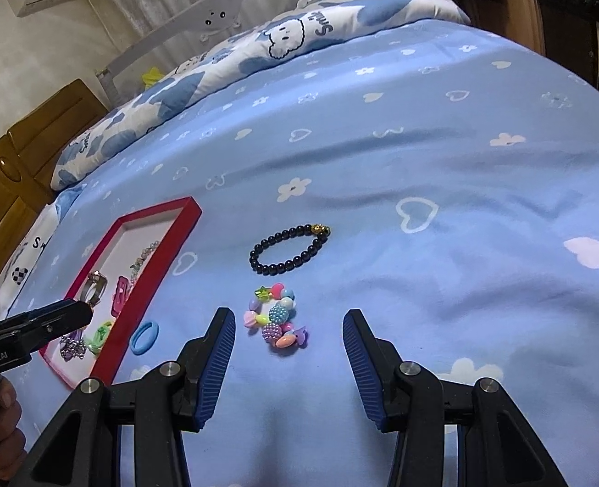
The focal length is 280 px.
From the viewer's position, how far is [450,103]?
12.07 inches

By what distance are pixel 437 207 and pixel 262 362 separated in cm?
18.1

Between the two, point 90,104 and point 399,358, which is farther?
point 90,104

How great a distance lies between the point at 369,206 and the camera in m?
0.248

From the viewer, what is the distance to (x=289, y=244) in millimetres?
261

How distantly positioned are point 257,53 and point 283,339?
99.6 centimetres

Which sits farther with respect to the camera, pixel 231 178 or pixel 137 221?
pixel 137 221

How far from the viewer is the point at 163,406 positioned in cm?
5.8

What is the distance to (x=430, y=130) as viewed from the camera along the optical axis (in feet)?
0.931

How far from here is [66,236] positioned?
2.179 ft

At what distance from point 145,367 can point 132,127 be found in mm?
1126

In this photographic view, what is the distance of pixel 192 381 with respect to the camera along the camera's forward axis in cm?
7.1

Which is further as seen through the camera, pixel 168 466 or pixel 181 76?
pixel 181 76

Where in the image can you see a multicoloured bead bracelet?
(275, 319)

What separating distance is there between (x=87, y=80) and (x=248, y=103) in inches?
71.93

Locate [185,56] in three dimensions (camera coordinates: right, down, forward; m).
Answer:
(-0.681, -1.146, 1.342)

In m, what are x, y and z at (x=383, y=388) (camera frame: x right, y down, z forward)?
(0.024, 0.040, 0.070)

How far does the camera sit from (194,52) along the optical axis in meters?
1.326
